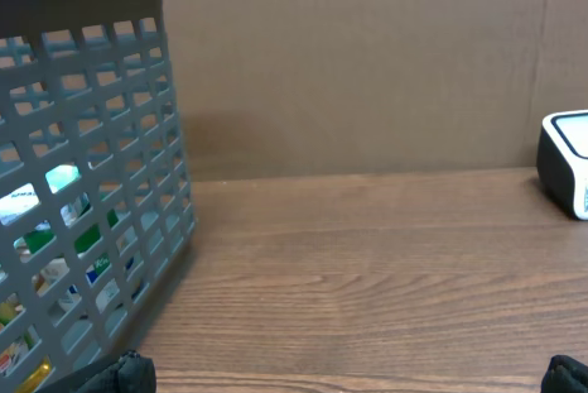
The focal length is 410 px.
> Would the gripper have to move left or right to meet the basket at x=57, y=100?
Left.
> tcp to the basket at x=57, y=100 along the approach axis, how far
In centimeters, please.
~16.9 cm.
